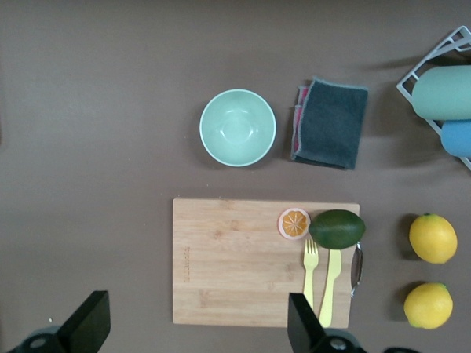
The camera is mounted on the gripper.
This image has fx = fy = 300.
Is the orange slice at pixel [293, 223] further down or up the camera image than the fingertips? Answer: Up.
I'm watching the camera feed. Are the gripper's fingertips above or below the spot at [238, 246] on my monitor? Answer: Below.
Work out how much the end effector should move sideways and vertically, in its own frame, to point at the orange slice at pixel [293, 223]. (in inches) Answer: Right 5.6in and down 1.7in.
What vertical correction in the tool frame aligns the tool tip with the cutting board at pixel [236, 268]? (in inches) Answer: Down 5.1in.
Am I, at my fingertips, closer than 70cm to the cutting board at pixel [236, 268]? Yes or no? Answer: Yes.
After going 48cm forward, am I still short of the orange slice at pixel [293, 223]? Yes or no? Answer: No.
